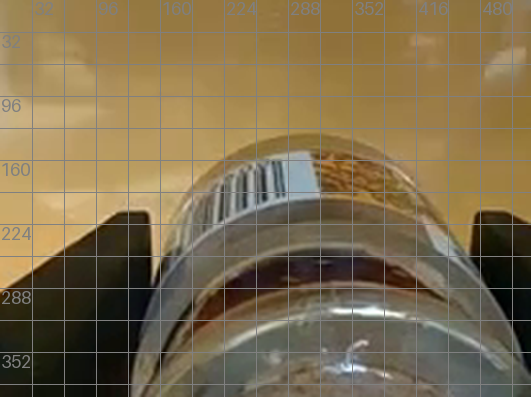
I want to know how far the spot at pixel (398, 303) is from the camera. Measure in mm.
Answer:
The z-distance from the camera to the spot at pixel (398, 303) is 70 millimetres.
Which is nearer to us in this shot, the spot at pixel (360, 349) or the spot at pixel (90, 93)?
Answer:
For the spot at pixel (360, 349) versus the spot at pixel (90, 93), closer to the camera is the spot at pixel (360, 349).
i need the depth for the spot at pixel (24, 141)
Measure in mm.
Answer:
The depth of the spot at pixel (24, 141) is 167 millimetres.
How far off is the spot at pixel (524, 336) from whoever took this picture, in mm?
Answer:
The spot at pixel (524, 336) lies at roughly 89 millimetres from the camera.
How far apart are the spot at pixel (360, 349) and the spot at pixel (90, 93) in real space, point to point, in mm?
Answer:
In the real scene, the spot at pixel (360, 349) and the spot at pixel (90, 93) are separated by 111 millimetres, point to point.
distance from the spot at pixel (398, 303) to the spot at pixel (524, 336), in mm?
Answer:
From the spot at pixel (398, 303) to the spot at pixel (524, 336) it is 25 millimetres.
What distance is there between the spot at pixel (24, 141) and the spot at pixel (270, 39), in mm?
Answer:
distance from the spot at pixel (24, 141) to the spot at pixel (270, 39) is roughly 54 millimetres
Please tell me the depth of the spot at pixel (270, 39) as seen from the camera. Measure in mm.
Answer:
The spot at pixel (270, 39) has a depth from the camera of 160 millimetres.
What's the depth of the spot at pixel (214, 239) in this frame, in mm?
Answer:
From the viewpoint of this photo, the spot at pixel (214, 239) is 88 millimetres away.
